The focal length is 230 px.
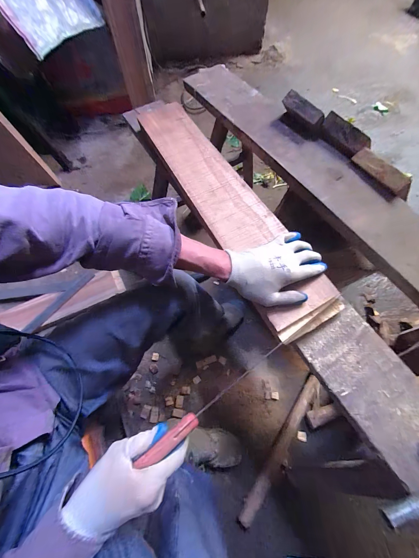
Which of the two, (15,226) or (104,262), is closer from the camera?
(15,226)

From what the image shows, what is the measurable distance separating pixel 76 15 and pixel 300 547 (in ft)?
6.515

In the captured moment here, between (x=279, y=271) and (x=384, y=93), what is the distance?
1870 mm

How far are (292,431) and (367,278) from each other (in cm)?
66.9

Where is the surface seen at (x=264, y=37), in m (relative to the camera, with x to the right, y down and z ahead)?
(0.369, -1.633, 1.525)

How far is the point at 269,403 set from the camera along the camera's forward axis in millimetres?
765

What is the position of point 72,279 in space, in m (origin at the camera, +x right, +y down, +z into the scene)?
(-0.594, 0.001, 0.976)

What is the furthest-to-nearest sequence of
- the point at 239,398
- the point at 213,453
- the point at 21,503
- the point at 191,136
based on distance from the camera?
the point at 239,398 → the point at 213,453 → the point at 191,136 → the point at 21,503

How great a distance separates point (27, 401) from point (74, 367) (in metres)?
0.075

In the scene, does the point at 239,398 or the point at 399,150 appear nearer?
the point at 239,398

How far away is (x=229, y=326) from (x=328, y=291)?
0.489 metres

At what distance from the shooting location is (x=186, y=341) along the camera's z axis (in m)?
0.844

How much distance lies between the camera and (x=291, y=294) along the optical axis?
370 millimetres

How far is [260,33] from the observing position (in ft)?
4.730

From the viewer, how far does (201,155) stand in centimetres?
53.7

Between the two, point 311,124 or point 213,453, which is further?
point 213,453

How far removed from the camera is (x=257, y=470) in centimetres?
70.3

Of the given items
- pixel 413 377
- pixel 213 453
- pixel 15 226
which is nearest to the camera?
pixel 15 226

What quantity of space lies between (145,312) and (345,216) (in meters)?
0.471

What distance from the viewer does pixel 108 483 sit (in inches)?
10.14

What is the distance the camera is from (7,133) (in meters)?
0.882

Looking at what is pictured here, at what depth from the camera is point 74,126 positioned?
1.309 m

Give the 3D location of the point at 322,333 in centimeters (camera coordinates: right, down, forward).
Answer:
(20.2, 9.7, 40.1)
